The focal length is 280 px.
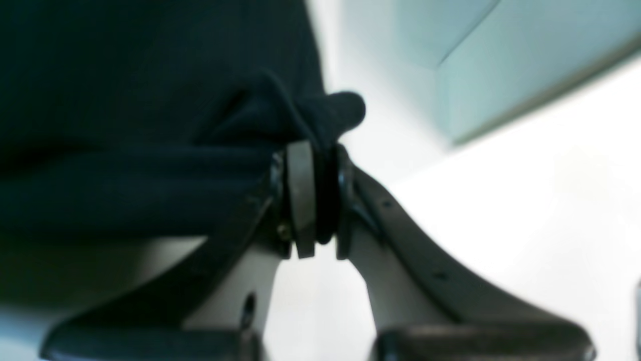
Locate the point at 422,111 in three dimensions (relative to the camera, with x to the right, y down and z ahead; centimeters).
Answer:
(11.3, -7.8, 30.7)

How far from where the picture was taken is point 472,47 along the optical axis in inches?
11.21

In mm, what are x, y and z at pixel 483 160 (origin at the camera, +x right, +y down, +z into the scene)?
(188, -24, 317)

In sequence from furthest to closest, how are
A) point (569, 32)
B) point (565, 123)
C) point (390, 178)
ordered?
1. point (565, 123)
2. point (390, 178)
3. point (569, 32)

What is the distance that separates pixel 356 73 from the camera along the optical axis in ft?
0.965

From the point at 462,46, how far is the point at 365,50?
0.106 metres

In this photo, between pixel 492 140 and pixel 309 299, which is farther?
pixel 492 140

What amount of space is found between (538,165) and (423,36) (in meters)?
0.215

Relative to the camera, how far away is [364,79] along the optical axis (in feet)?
0.968

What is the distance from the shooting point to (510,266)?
0.299 meters

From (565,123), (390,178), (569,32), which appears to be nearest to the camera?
(569,32)

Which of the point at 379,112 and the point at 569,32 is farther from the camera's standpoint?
the point at 379,112

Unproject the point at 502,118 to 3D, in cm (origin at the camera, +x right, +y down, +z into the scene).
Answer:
(16.2, -5.6, 24.5)

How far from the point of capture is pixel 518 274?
300 millimetres

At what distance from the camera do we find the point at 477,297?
0.170ft

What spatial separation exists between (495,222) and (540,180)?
95mm

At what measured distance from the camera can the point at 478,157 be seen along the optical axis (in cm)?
31.6

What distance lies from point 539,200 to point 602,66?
0.658 feet

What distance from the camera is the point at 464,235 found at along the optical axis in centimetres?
29.0

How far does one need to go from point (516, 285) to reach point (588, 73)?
0.221 meters

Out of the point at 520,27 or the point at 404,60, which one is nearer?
the point at 520,27

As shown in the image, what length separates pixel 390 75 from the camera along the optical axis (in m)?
0.306

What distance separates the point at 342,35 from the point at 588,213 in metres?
0.381
